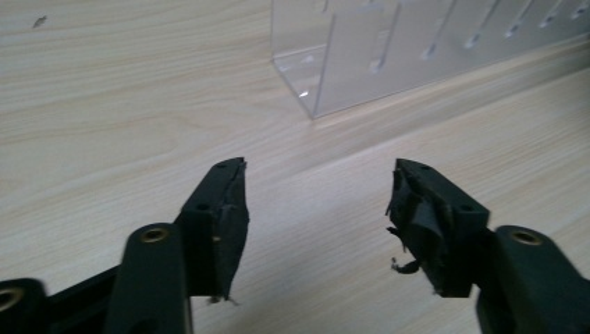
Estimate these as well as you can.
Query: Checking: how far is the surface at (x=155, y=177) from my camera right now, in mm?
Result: 156 mm.
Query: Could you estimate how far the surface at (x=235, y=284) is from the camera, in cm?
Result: 13.0 cm.
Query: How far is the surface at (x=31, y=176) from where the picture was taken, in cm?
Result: 15.0 cm.
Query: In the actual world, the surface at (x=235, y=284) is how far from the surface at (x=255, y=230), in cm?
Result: 2.6 cm.
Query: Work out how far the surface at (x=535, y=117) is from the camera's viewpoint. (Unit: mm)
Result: 209 mm.
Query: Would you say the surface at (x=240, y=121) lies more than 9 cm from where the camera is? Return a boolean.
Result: True
